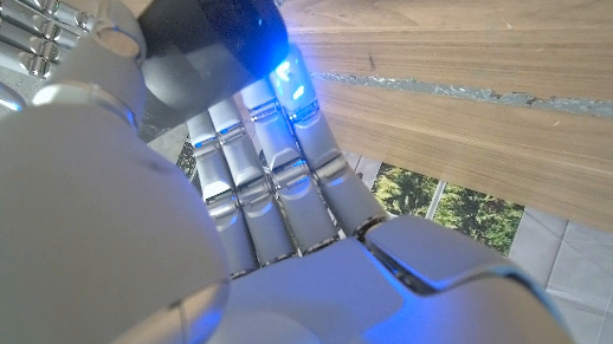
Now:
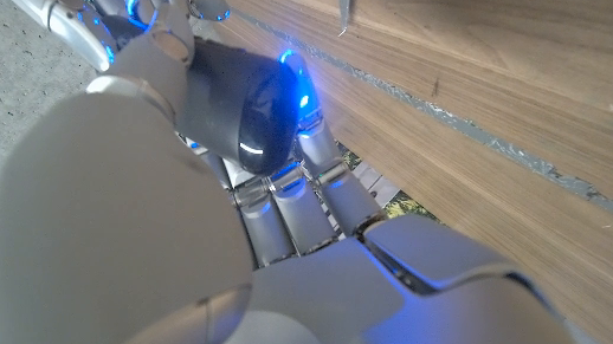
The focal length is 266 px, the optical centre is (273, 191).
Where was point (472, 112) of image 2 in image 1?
[409, 71]
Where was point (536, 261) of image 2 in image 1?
[520, 179]
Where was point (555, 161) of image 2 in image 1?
[491, 85]
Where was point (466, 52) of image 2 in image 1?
[382, 24]
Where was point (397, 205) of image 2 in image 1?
[383, 177]
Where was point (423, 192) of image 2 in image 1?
[402, 156]
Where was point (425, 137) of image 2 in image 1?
[382, 107]
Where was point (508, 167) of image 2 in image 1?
[458, 105]
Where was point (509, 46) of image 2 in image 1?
[411, 7]
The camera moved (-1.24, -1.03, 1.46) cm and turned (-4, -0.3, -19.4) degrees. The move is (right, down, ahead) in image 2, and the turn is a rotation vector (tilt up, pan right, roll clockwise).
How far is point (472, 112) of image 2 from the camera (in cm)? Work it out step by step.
In image 1: (409, 71)
Lens distortion: small, but non-square pixels can throw off triangulation
Depth by eye ≈ 23.7 cm
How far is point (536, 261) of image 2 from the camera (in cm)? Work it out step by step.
In image 1: (520, 179)
Lens distortion: small
Corrected for the turn = (520, 179) rotated by (4, 0.3, 19.4) degrees = (514, 244)
Disparity in x = 514 − 536 = -22 px
Pixels from centre = 514 − 273 = 241 px
Depth = (focal length × move right − pixels from centre × move ahead) / disparity = (266 × (-1.24) − 241 × 1.46) / (-22) = (-329.84 − 351.86) / (-22) = -681.7 / (-22) = 31.0 cm
